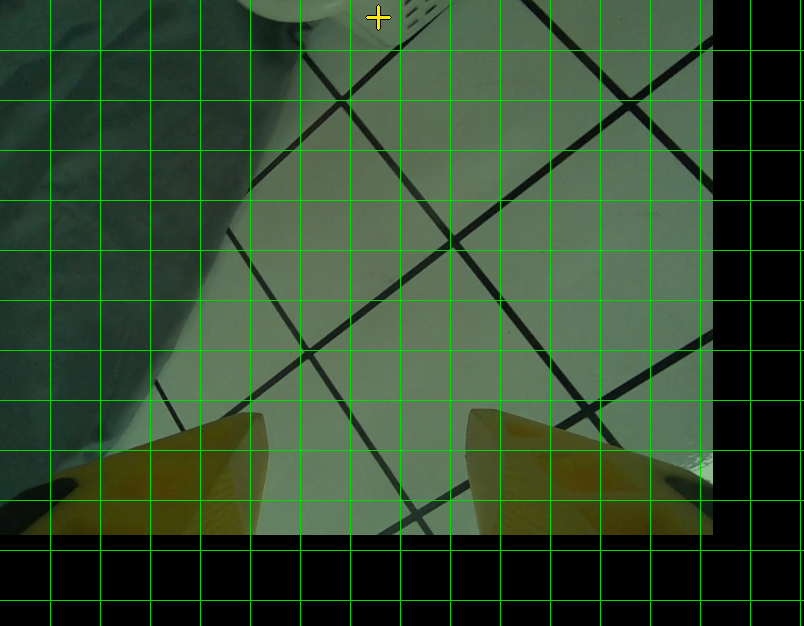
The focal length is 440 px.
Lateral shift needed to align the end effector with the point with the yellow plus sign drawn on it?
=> Right 0.007 meters.
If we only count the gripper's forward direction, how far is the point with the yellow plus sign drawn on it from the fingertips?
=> Roughly 0.153 meters.
